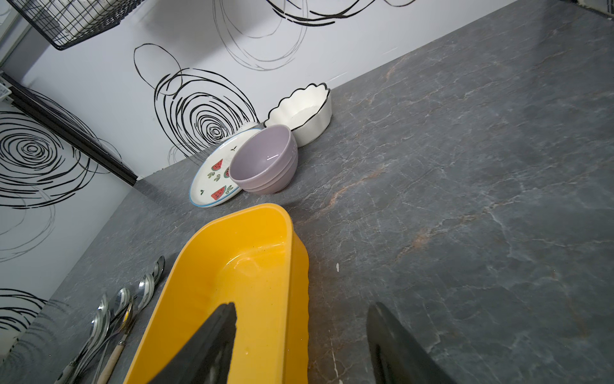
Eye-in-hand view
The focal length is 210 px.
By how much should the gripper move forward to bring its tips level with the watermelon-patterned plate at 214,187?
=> 0.348 m more.
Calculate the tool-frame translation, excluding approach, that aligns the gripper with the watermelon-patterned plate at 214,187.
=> The gripper should go 0.187 m left and 0.108 m down.
